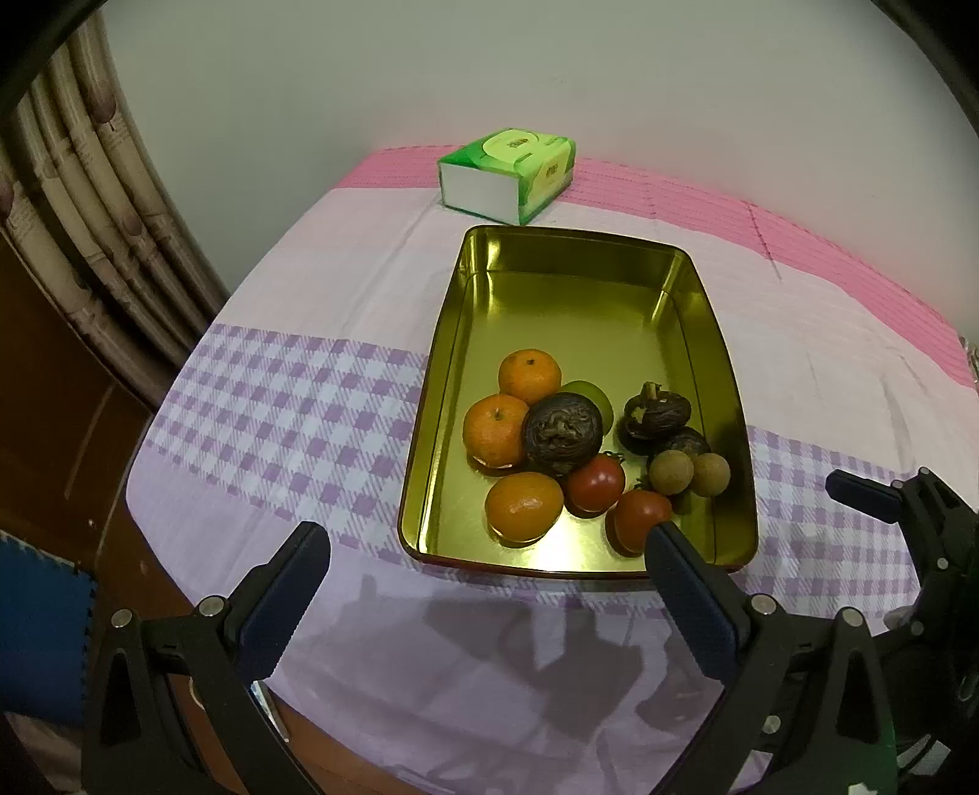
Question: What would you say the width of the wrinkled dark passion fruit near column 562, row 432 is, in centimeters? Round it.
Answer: Roughly 4 centimeters

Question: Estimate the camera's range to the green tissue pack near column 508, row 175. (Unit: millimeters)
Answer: Roughly 293 millimeters

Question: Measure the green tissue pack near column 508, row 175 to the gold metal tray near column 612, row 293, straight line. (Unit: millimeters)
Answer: Roughly 146 millimeters

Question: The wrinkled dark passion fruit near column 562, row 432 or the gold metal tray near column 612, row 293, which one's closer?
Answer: The wrinkled dark passion fruit

